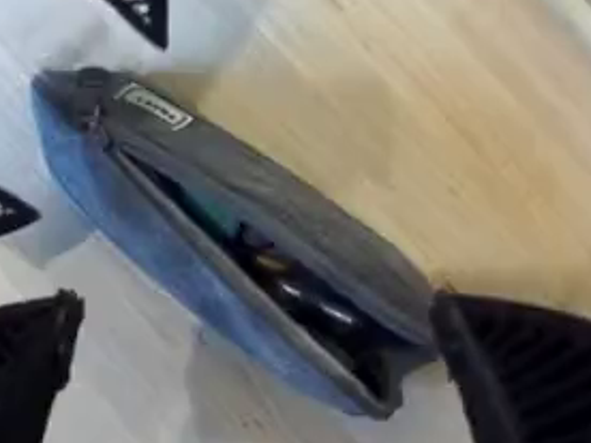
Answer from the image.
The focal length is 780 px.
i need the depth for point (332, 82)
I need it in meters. From the lens, point (332, 82) is about 0.433 meters away.
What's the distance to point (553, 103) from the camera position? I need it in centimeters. In camera coordinates, point (553, 103) has a depth of 42.5 centimeters.
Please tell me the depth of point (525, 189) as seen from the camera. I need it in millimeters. The distance between the lens and point (525, 189) is 422 millimeters.
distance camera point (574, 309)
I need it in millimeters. In this image, the depth of point (574, 309) is roughly 414 millimeters.
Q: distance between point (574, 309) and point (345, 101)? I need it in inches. Point (345, 101) lies at a distance from point (574, 309) of about 6.4 inches.
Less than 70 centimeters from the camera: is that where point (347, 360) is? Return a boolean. true
